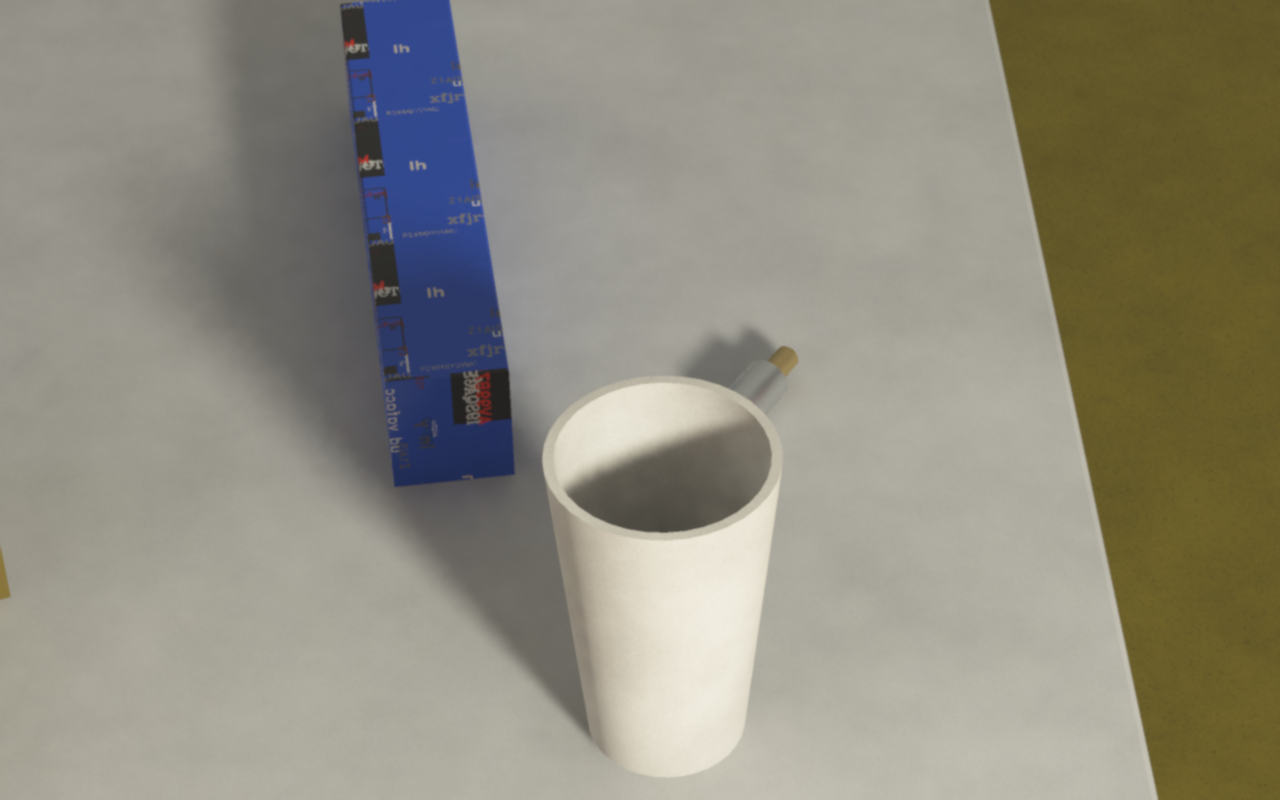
Looking through the camera, the cup at [664, 589] is about 0.941 meters away.
The 3D distance between the box at [426, 245] and the cup at [664, 589] comes to 0.214 meters.
Along the camera's viewing axis, the box at [426, 245] is 1.113 meters out.
In this image, the depth of the spot at pixel [429, 463] is roughly 1.091 meters.
Ranking the spot at pixel [1178, 166] and the spot at pixel [447, 347] by depth, the farther comes out as the spot at pixel [1178, 166].
When the spot at pixel [644, 770] and the spot at pixel [897, 106] are compared by distance to the camera, the closer is the spot at pixel [644, 770].
